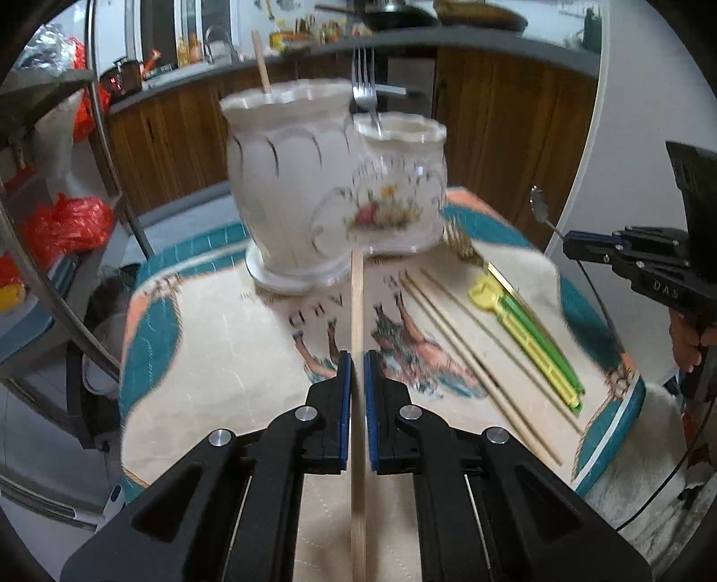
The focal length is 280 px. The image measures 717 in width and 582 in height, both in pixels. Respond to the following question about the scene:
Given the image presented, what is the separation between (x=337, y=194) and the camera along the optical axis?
15.7cm

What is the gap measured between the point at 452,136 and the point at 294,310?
0.591m

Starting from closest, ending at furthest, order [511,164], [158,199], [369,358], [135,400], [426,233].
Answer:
[369,358] < [135,400] < [426,233] < [511,164] < [158,199]

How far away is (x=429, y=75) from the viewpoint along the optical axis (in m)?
0.506

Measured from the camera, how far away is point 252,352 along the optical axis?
184 millimetres

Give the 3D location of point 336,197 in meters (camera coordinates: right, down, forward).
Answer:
(-0.011, -0.058, 0.159)

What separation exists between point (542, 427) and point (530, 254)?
192 millimetres

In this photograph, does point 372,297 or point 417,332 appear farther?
point 372,297

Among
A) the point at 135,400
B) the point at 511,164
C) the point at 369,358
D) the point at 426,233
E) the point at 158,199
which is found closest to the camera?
the point at 369,358

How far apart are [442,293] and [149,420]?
0.250 metres

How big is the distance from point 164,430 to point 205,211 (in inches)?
59.17

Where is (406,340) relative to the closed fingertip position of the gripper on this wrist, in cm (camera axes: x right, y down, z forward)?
(3.7, -0.2, 6.1)

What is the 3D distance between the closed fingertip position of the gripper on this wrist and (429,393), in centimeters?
6.3

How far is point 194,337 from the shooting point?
0.189 m

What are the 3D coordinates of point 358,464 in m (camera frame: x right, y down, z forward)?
(0.001, 0.072, 0.100)

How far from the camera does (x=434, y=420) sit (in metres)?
0.073

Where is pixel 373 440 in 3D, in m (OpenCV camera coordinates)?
(0.005, 0.042, 0.071)

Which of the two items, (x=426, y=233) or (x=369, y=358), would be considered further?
(x=426, y=233)

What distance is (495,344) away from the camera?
188 millimetres

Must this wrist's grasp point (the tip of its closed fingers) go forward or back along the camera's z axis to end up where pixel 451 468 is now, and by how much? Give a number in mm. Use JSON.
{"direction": "back", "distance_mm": 78}

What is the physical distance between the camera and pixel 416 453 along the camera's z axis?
64 millimetres

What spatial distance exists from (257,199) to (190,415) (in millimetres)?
145

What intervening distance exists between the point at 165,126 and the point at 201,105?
8.53 inches

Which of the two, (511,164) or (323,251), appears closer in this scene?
(323,251)

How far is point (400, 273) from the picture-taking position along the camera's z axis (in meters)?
0.240

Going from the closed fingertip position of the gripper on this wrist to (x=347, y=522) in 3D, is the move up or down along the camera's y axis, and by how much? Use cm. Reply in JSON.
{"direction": "down", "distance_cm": 8.6}

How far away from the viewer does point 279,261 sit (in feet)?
0.648
